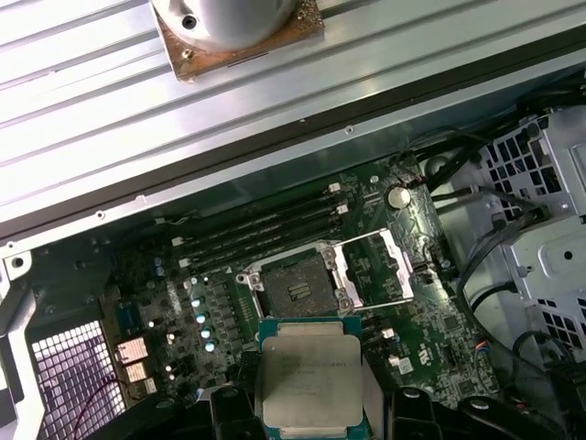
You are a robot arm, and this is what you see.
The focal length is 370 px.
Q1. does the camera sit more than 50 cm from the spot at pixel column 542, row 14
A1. no

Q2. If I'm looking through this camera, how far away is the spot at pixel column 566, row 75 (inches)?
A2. approximately 10.1 in

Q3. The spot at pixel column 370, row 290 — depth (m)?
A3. approximately 0.331 m

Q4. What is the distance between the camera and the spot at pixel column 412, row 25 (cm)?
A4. approximately 36.4 cm

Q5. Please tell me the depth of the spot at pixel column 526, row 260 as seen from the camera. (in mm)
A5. approximately 250 mm

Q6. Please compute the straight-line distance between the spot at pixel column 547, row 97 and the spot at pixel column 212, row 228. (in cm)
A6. approximately 28.8 cm

